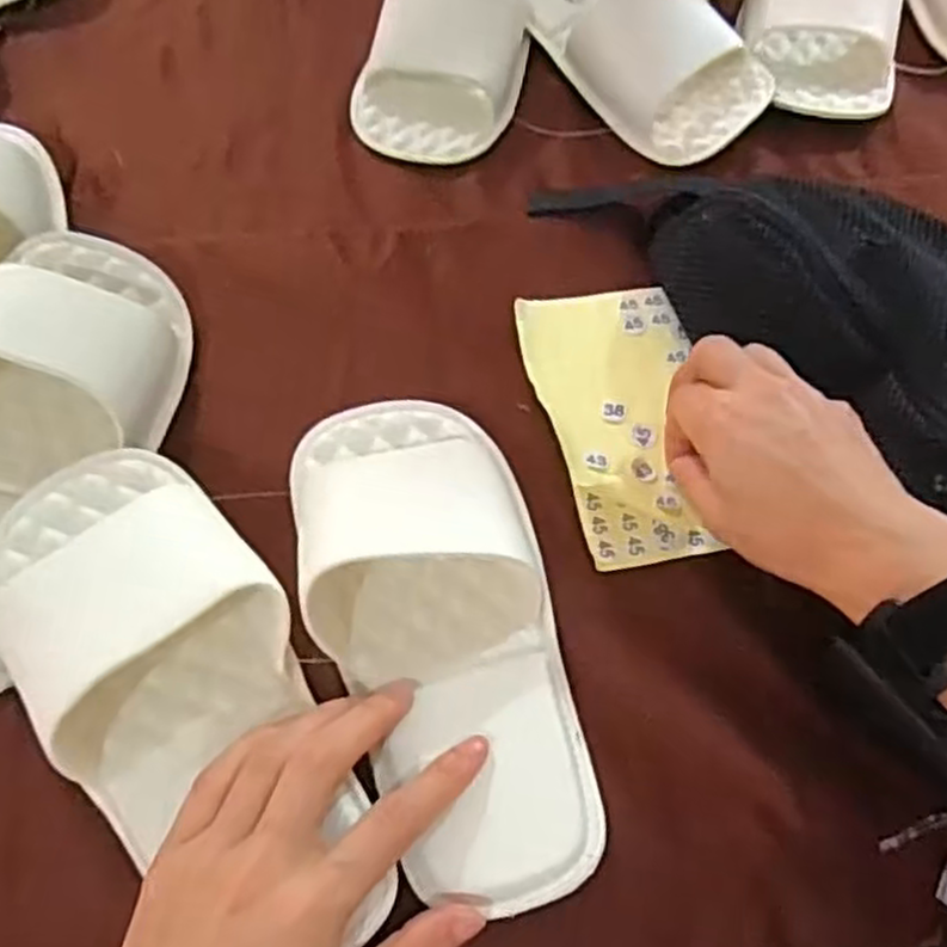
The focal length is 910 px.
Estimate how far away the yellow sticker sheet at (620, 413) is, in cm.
45.4
